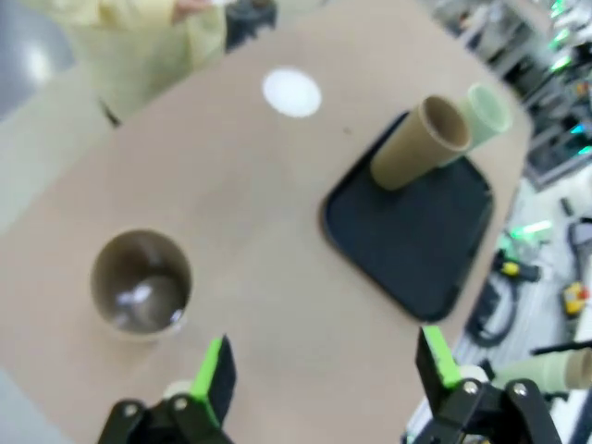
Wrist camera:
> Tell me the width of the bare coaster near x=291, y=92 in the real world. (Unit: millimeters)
I'd put it at 104 millimeters.
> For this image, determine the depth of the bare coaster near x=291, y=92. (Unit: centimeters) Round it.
Depth: 53 centimeters.
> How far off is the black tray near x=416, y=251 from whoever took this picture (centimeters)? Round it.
Estimated at 51 centimeters.
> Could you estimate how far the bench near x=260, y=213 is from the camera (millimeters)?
Maybe 451 millimeters.
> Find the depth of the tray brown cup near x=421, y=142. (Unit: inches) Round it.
Depth: 16 inches.
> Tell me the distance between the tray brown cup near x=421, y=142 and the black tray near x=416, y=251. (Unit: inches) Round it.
approx 7 inches
